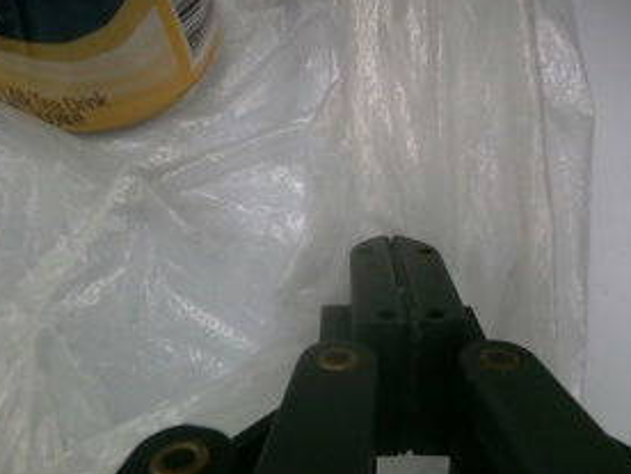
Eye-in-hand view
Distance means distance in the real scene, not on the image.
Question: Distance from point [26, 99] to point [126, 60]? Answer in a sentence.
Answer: The distance of point [126, 60] from point [26, 99] is about 2.3 centimeters.

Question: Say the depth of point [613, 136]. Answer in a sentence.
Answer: The range from the camera to point [613, 136] is 13.2 centimeters.

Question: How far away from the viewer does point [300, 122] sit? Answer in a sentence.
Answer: The distance from the camera to point [300, 122] is 10.7 centimeters.

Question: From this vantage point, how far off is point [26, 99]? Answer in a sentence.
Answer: The range from the camera to point [26, 99] is 10.5 centimeters.

